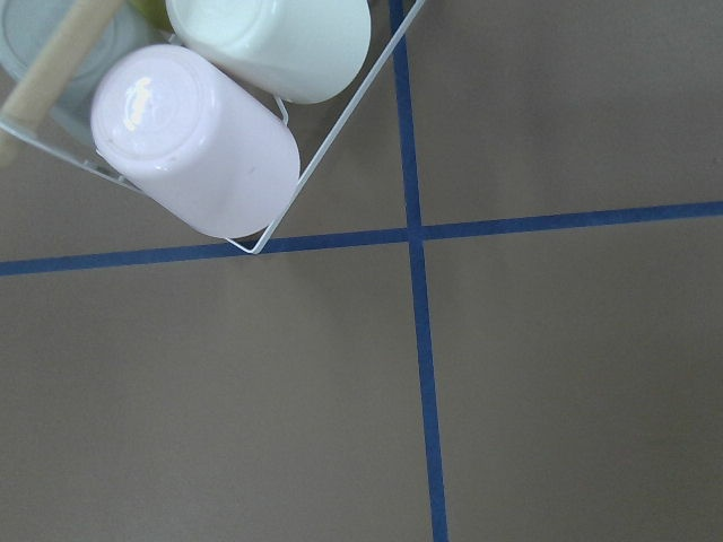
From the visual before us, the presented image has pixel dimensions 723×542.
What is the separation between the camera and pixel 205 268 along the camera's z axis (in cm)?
36.8

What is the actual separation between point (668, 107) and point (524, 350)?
192 millimetres

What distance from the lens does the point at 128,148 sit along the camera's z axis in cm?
20.5

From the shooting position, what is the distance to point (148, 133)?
0.670 feet

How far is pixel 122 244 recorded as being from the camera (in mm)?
371

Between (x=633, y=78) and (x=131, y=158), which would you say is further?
(x=633, y=78)

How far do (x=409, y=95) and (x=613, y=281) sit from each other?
0.619 feet

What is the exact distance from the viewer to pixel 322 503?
1.175 feet

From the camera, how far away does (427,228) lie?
1.186 feet

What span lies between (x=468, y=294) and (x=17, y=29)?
0.282m

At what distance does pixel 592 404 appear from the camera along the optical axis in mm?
352

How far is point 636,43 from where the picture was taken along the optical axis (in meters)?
0.359

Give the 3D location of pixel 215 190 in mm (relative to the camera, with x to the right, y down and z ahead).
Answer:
(-64, -37, 230)

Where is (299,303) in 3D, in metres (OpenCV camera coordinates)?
(-0.043, 0.020, 0.364)

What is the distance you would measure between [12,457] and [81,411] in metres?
0.060

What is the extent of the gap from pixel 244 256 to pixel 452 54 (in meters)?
0.202

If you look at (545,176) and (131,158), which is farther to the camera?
(545,176)

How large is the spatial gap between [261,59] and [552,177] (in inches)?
8.65

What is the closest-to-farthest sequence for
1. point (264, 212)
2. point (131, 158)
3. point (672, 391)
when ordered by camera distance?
1. point (131, 158)
2. point (264, 212)
3. point (672, 391)

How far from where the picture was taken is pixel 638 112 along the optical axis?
357mm

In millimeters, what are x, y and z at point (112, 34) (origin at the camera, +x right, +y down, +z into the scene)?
(-103, -99, 217)

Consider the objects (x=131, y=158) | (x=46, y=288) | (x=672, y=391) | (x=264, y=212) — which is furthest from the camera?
(x=46, y=288)
